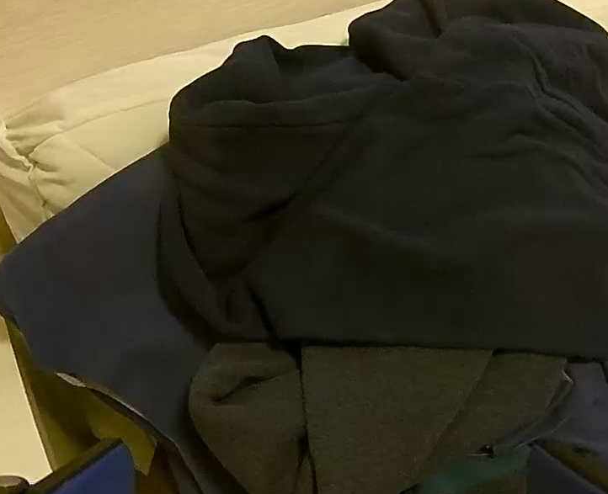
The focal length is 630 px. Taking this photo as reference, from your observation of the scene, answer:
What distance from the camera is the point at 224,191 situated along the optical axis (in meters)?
0.47

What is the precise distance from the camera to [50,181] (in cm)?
50.4

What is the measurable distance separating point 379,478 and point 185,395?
169 millimetres

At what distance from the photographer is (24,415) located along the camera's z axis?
0.47m

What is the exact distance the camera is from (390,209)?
47.0 cm

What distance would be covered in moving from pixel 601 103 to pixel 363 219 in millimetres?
302

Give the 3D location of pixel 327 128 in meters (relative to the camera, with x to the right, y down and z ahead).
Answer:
(0.017, -0.092, 0.481)

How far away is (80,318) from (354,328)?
22.0cm

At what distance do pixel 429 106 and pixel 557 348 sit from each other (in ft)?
0.70

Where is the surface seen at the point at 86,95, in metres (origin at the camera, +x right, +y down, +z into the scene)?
(-0.191, -0.135, 0.521)

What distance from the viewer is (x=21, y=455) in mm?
440

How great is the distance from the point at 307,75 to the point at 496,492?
14.36 inches

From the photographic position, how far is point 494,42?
51.4 centimetres

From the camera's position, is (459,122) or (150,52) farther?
(150,52)

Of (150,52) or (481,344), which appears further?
(150,52)

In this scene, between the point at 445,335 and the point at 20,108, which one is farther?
the point at 20,108

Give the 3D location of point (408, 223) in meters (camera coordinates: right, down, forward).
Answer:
(0.077, -0.018, 0.466)

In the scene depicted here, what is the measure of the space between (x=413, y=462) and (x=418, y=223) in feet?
0.57

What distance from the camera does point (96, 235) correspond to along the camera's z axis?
1.598 ft

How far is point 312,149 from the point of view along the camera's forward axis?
48.0cm

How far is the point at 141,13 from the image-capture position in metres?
0.59
